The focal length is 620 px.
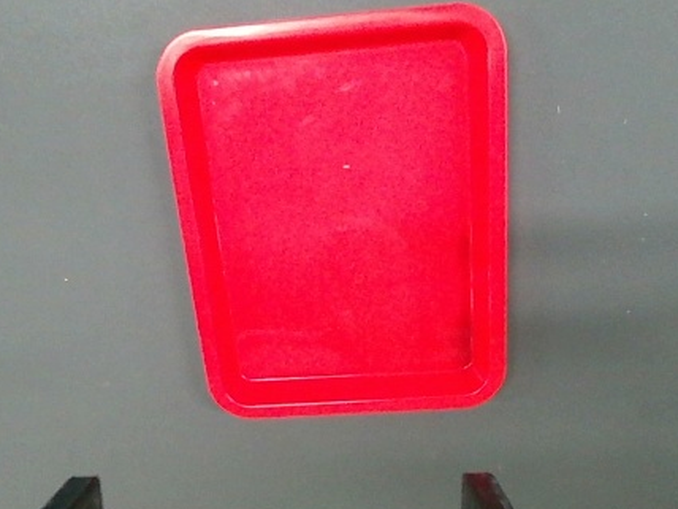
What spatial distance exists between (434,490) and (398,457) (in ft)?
0.175

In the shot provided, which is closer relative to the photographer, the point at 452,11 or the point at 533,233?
the point at 452,11

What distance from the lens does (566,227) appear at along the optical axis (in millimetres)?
521

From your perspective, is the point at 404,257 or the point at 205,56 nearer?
the point at 205,56

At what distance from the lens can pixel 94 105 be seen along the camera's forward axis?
50.7 cm

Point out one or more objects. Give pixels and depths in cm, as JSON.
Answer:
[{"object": "red tray", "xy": [342, 211], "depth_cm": 52.3}]

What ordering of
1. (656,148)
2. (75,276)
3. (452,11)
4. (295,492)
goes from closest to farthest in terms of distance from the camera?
(452,11)
(656,148)
(75,276)
(295,492)

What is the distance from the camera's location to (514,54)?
485mm

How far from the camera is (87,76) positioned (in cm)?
50.1

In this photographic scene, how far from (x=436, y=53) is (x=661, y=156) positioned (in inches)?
7.88

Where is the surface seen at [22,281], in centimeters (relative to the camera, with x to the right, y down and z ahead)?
(-29.0, 2.5, 55.3)

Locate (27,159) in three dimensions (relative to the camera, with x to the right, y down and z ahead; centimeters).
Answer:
(-26.7, -8.1, 52.1)

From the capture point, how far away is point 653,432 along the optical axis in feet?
1.876

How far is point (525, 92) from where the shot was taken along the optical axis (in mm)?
492

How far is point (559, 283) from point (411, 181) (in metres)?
0.158

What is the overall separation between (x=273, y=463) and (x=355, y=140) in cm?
32.3

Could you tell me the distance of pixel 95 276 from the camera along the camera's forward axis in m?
0.549

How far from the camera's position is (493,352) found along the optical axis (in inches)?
21.03
